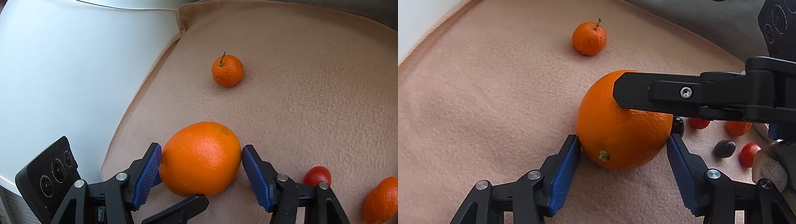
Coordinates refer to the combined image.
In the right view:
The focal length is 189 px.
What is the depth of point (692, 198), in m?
0.067
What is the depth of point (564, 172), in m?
0.083
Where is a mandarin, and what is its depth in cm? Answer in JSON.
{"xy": [589, 38], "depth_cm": 18.1}
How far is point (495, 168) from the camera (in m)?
0.091
